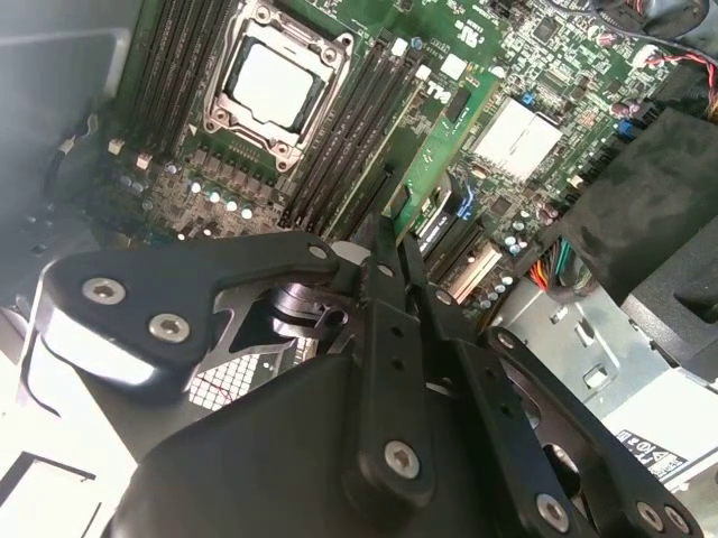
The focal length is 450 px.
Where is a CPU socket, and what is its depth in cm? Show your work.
Location: (281, 75)
Edge pixels: (253, 143), (299, 22)
Apparent span = sqrt((299 - 253)^2 + (143 - 22)^2) = 129 px
Physical span: about 8.2 cm
Depth = focal length * physical span / apparent span = 450 * 8.2 / 129 = 28.6 cm
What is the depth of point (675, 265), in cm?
21.6
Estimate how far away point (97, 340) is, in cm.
6.8
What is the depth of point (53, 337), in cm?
7.1
